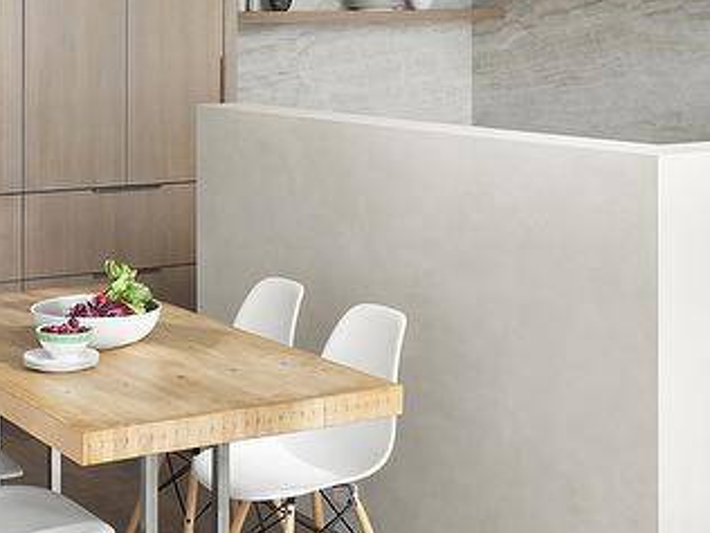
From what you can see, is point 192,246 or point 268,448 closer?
point 268,448

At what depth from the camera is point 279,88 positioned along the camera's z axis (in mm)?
7255

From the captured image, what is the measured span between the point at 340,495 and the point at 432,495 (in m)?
0.66

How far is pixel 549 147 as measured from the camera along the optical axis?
3.80 metres

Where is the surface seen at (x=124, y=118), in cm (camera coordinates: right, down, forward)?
(-90, -58, 630)

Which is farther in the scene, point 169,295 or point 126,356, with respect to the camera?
point 169,295

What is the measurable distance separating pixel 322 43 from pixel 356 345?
3.55m

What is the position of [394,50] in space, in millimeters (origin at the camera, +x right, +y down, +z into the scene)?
(184, -1009, 7564)

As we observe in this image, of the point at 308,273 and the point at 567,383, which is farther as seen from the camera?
the point at 308,273

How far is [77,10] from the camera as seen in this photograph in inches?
242

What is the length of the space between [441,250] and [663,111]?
2.87 m

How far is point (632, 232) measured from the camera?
359cm

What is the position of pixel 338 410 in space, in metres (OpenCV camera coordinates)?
(-0.04, 0.30, 3.39)

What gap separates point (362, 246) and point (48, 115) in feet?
6.87

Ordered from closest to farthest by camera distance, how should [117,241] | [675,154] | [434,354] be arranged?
[675,154] → [434,354] → [117,241]

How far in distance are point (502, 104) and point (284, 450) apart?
3.87m

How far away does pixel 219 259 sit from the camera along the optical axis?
205 inches

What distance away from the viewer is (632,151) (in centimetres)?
359

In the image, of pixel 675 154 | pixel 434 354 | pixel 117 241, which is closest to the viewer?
pixel 675 154

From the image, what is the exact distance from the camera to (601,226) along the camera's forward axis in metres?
3.68

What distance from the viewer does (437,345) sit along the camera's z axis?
4.22 m

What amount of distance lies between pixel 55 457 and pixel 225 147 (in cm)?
127

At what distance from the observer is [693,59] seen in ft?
21.7
